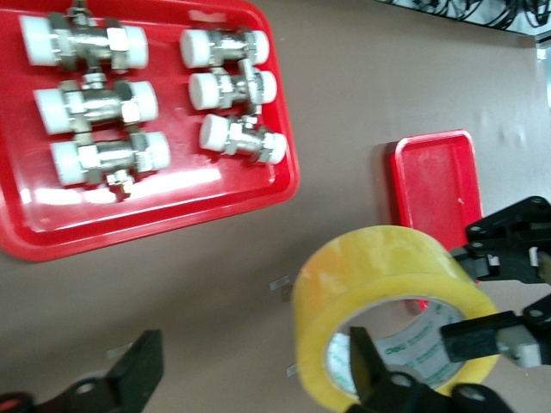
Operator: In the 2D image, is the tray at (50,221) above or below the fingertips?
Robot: Above.
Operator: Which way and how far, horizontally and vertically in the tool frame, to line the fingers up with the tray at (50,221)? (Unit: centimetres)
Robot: Left by 21.9 centimetres; up by 3.6 centimetres.
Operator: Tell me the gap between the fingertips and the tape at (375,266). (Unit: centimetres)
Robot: Roughly 10.8 centimetres.
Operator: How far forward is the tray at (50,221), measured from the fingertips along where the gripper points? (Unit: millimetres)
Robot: Roughly 172 millimetres.
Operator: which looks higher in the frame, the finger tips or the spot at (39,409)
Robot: The finger tips.
